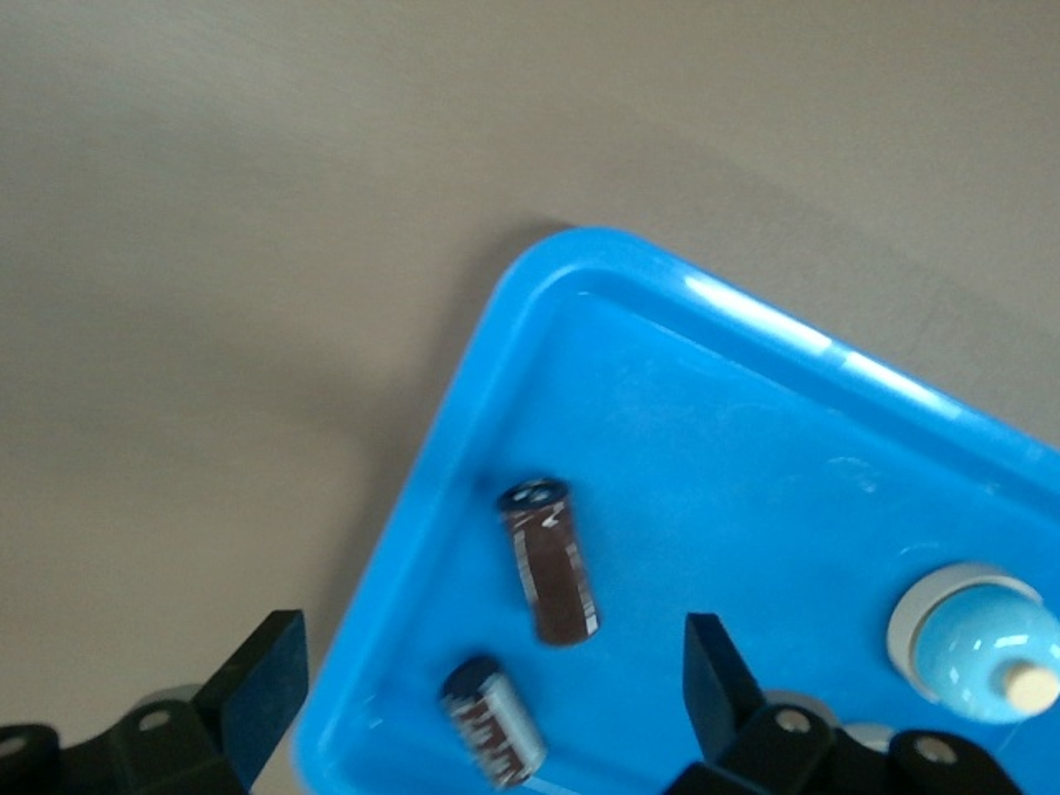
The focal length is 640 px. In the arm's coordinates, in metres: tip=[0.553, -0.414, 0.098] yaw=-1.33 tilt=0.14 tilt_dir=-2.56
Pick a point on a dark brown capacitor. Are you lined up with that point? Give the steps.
Dark brown capacitor: at (552, 560)
Where the gripper would land: (498, 517)
Gap right in the image ≈ 0.021 m
Gap up in the image ≈ -0.015 m
Image right, in the arm's axes = (cos(yaw), sin(yaw)) = (cos(-1.33), sin(-1.33)) = (0.238, -0.971)
Image up, in the arm's axes = (-sin(yaw), cos(yaw)) = (0.971, 0.238)
Move = gap right × image right + gap up × image up = 0.021 × (0.238, -0.971) + (-0.015) × (0.971, 0.238) = (-0.010, -0.024) m
New position = tip + move = (0.553, -0.414) + (-0.010, -0.024) = (0.543, -0.438) m
Distance to move = √((-0.010)² + (-0.024)²) = 0.026 m
Lined up (within 0.02 m)? 0.026 ≥ 0.02, so no
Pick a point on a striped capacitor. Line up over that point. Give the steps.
Striped capacitor: at (494, 717)
Where the gripper would land: (498, 517)
Gap right in the image ≈ -0.004 m
Gap up in the image ≈ -0.086 m
Image right, in the arm's axes = (cos(yaw), sin(yaw)) = (cos(-1.33), sin(-1.33)) = (0.238, -0.971)
Image up, in the arm's axes = (-sin(yaw), cos(yaw)) = (0.971, 0.238)
Move = gap right × image right + gap up × image up = -0.004 × (0.238, -0.971) + (-0.086) × (0.971, 0.238) = (-0.084, -0.017) m
New position = tip + move = (0.553, -0.414) + (-0.084, -0.017) = (0.469, -0.431) m
Distance to move = √((-0.084)² + (-0.017)²) = 0.086 m
Lined up before moving (within 0.02 m)? 0.086 ≥ 0.02, so no
